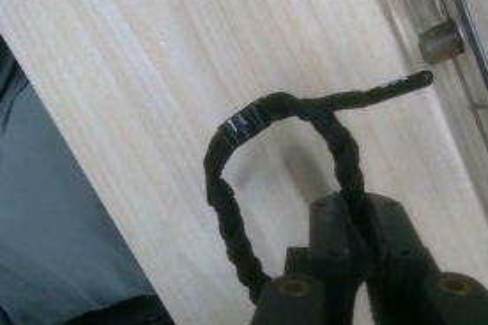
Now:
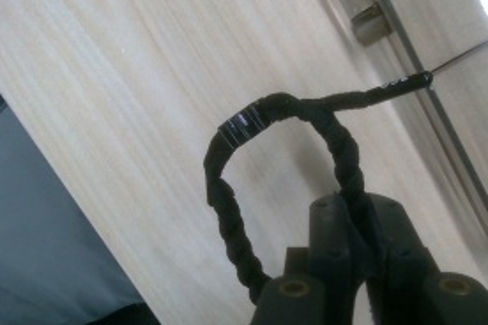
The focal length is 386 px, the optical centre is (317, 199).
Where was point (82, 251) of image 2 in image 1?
[97, 243]
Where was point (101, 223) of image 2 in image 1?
[125, 223]
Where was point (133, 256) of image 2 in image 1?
[156, 260]
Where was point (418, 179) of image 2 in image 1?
[467, 207]
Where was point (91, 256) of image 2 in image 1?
[106, 249]
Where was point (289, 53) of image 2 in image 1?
[342, 62]
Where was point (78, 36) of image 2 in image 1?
[115, 22]
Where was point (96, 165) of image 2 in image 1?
[124, 161]
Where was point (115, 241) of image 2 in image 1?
[138, 242]
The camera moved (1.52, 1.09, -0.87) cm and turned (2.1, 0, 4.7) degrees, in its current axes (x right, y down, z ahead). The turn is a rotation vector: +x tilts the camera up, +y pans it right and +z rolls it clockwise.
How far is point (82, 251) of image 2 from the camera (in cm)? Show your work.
Match in image 1: (97, 243)
Lens distortion: small
Corrected for the turn = (97, 243) rotated by (-2.1, 0, -4.7) degrees = (101, 275)
Disparity in y = 275 − 251 = 24 px
Pixels from centre = 275 − 199 = 76 px
Depth = (focal length × move down − pixels from centre × move ahead) ÷ disparity = (386 × 1.09 − 76 × (-0.87)) ÷ 24 = (420.74 − (-66.12)) ÷ 24 = 486.86 ÷ 24 = 20.3 cm
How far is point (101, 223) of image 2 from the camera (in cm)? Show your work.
Match in image 1: (125, 223)
Lens distortion: small
Corrected for the turn = (125, 223) rotated by (-2.1, 0, -4.7) degrees = (127, 253)
Disparity in y = 253 − 223 = 30 px
Pixels from centre = 253 − 199 = 54 px
Depth = (focal length × move down − pixels from centre × move ahead) ÷ disparity = (386 × 1.09 − 54 × (-0.87)) ÷ 30 = (420.74 − (-46.98)) ÷ 30 = 467.72 ÷ 30 = 15.6 cm
